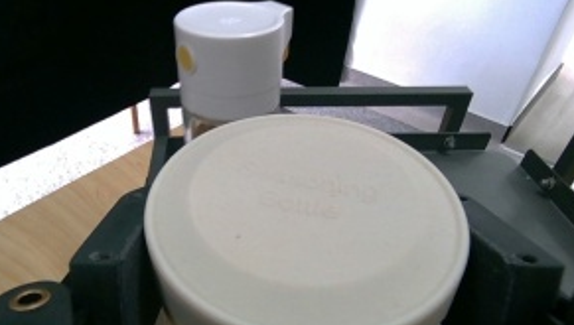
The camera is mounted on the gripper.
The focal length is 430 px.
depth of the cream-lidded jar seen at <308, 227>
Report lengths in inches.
2.7 in.
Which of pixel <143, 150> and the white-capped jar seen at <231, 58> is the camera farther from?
Pixel <143, 150>.
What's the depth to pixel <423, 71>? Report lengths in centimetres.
192.7 cm.
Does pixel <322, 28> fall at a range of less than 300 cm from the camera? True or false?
True.
